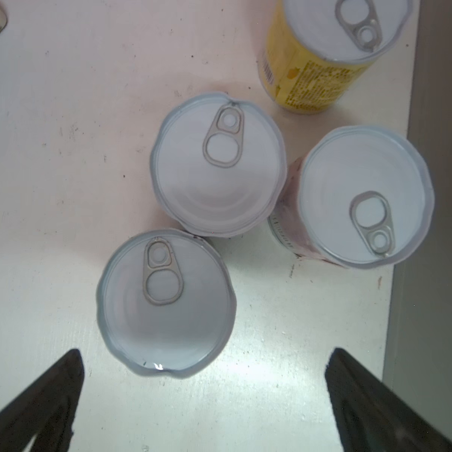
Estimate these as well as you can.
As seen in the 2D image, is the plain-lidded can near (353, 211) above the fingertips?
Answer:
yes
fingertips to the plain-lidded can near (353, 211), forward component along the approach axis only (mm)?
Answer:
63 millimetres
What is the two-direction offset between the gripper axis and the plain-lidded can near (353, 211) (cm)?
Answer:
right by 8.3 centimetres, up by 3.1 centimetres
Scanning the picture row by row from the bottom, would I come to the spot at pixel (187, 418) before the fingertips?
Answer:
yes
